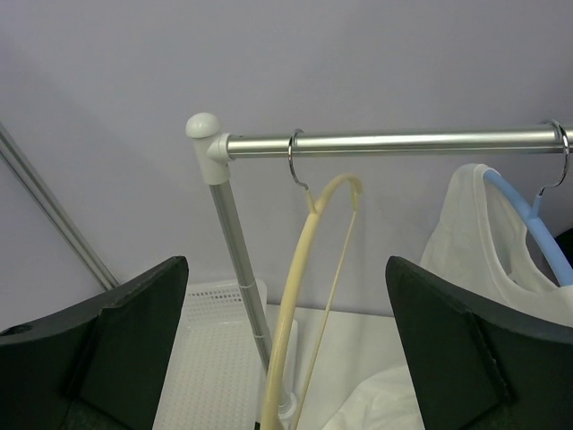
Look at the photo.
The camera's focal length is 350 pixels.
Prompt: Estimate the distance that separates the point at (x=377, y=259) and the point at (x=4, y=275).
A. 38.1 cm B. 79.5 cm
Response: B. 79.5 cm

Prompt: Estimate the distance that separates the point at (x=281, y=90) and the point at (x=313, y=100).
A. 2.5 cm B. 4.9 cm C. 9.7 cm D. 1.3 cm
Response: B. 4.9 cm

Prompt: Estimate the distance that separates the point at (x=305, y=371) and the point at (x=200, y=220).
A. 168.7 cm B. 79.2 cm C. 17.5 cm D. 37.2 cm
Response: D. 37.2 cm

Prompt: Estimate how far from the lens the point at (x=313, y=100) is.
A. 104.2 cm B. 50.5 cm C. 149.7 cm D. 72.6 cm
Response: B. 50.5 cm

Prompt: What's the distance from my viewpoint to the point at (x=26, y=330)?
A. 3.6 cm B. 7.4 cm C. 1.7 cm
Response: B. 7.4 cm

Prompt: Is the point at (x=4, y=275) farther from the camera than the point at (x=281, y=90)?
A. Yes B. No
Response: A. Yes

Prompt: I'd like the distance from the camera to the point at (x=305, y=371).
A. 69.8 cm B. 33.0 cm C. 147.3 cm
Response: A. 69.8 cm

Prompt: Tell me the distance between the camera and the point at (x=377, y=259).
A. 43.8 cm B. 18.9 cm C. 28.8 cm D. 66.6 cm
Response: D. 66.6 cm

